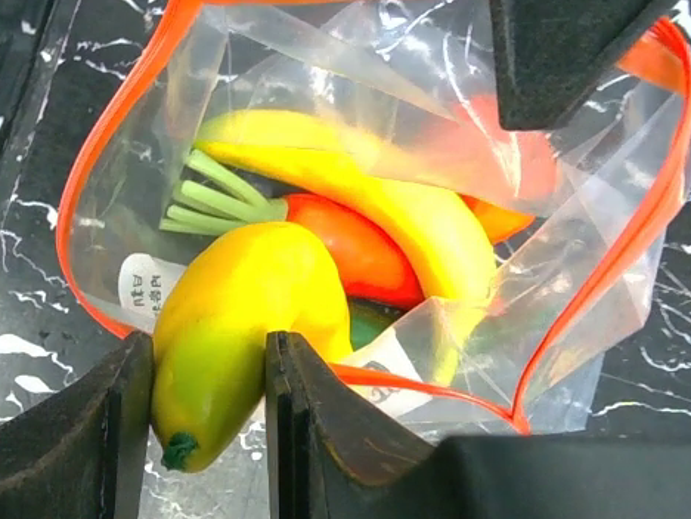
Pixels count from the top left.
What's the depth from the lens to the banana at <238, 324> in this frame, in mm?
146 millimeters
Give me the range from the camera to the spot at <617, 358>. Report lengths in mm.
392 millimeters
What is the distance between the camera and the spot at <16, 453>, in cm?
7.0 centimeters
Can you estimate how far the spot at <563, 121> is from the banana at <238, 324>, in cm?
9.2 centimeters
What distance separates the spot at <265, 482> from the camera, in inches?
11.9 inches
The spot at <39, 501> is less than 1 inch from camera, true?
no
